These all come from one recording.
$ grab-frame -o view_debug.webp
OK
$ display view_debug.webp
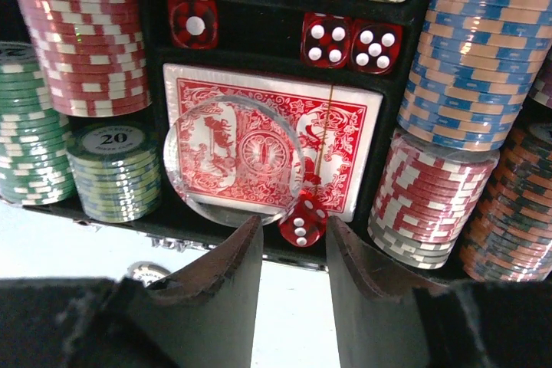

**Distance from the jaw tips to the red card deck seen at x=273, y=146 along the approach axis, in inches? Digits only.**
0.9

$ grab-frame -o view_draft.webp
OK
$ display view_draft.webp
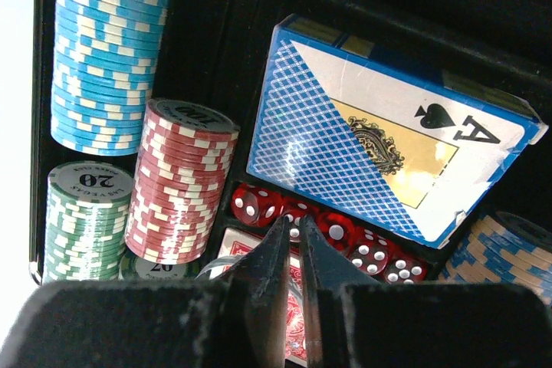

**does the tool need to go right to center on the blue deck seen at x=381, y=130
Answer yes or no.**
yes

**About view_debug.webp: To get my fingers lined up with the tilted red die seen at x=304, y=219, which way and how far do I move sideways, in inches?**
right by 0.2

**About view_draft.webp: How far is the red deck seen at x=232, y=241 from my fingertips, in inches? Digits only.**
1.4

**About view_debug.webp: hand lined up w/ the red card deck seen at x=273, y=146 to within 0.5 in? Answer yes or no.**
no

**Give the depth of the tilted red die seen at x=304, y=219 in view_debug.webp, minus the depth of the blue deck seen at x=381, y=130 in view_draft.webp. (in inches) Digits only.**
1.1

